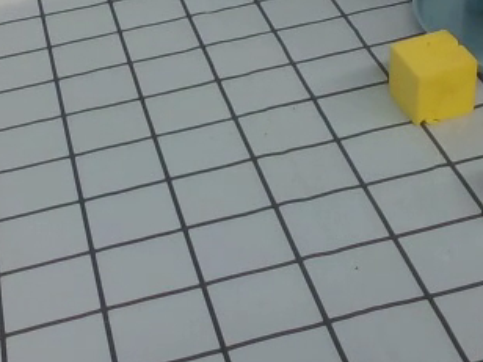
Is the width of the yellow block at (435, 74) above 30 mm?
yes

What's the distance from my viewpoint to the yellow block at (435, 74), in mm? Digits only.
519

